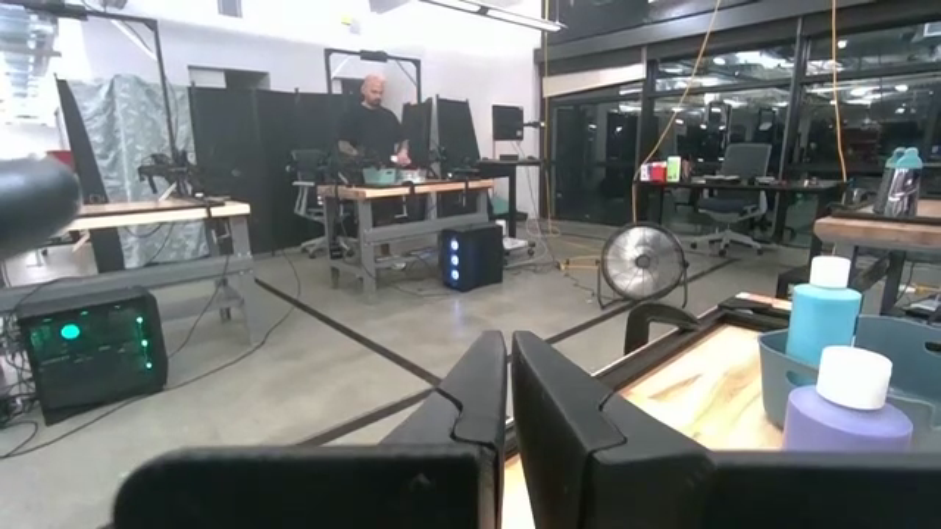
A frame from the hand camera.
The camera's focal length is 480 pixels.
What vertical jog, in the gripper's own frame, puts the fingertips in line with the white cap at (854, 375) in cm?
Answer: down: 10.0 centimeters
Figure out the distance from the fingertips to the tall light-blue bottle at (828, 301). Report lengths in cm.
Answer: approximately 42.6 centimeters
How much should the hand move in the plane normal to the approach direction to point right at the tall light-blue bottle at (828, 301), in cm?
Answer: right: 29.9 centimeters / down: 11.3 centimeters
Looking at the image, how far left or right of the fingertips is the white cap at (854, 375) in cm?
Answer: right: 21.6 centimeters
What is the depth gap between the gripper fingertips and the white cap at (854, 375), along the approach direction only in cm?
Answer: approximately 14.6 centimeters
